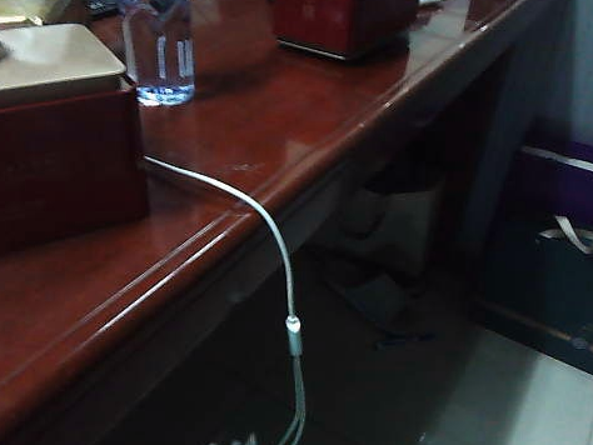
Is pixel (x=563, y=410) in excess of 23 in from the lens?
Yes
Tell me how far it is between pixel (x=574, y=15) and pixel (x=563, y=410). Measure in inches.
31.7 in
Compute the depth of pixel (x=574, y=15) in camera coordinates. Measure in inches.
46.9 in
